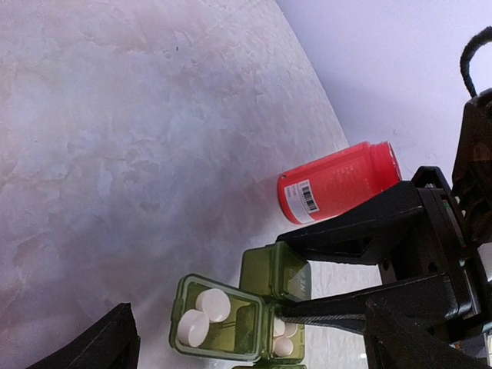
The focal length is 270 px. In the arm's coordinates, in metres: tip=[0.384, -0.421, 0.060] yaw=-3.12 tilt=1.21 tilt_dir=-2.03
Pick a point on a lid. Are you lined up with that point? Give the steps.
Lid: pixel (233, 338)
Going straight down, the gripper lands at: (236, 319)
Offset right in the picture ~ -0.001 m
Offset up in the picture ~ -0.008 m
Picture right, in the arm's axes = (cos(yaw), sin(yaw)) = (cos(-3.12), sin(-3.12)) = (-1.000, -0.022)
Picture up, in the arm's axes = (-sin(yaw), cos(yaw)) = (0.022, -1.000)
Move = offset right * picture right + offset up * picture up = -0.001 * (-1.000, -0.022) + (-0.008) * (0.022, -1.000) = (0.001, 0.008) m
Target = tip + move = (0.384, -0.421) + (0.001, 0.008) = (0.385, -0.413) m
Length of the move = sqrt(0.001**2 + 0.008**2) = 0.008 m
Lined up (within 0.02 m)? 0.008 < 0.02, so yes
